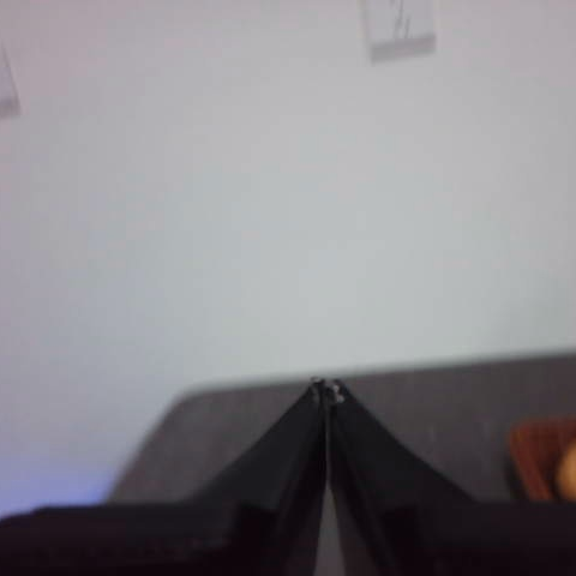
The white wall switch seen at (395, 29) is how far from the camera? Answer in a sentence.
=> The white wall switch seen at (395, 29) sits 26.7 in from the camera.
